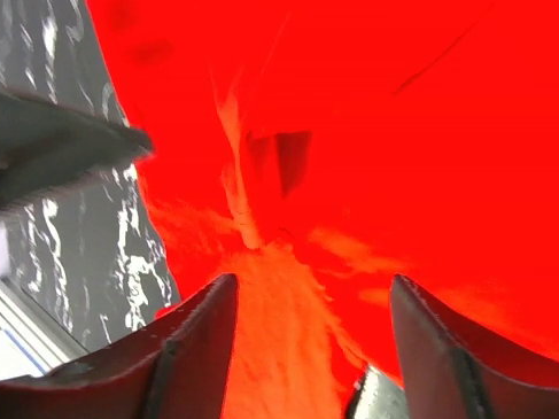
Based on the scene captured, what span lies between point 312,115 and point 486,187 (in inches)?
3.61

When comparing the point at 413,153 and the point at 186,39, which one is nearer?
the point at 413,153

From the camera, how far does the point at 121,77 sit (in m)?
0.32

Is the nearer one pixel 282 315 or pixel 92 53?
pixel 282 315

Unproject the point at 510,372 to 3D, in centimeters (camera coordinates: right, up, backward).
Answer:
(3.6, -2.5, -6.6)

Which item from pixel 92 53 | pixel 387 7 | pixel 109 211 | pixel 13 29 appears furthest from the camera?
pixel 13 29

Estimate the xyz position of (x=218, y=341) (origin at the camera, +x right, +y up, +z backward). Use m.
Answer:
(-0.016, -0.035, -0.120)

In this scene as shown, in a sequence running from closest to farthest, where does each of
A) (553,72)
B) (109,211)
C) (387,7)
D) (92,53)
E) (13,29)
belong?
1. (553,72)
2. (387,7)
3. (92,53)
4. (109,211)
5. (13,29)

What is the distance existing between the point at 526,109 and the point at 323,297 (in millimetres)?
145

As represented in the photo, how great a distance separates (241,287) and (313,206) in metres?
0.09

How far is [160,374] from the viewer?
7.8 cm

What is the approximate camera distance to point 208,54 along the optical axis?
0.27 m

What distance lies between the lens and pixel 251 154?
253 millimetres

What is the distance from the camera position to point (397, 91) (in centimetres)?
20.0

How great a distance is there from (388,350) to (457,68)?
14.6 cm

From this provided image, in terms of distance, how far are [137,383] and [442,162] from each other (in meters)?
0.17

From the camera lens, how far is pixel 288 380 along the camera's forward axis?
29.3 centimetres

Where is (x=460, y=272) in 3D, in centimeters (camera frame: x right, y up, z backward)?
(8.5, -2.9, -20.2)

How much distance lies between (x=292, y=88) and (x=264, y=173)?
52 mm

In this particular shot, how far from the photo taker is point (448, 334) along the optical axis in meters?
0.09

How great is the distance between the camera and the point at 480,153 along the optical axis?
0.18m

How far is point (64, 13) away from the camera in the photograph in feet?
1.19
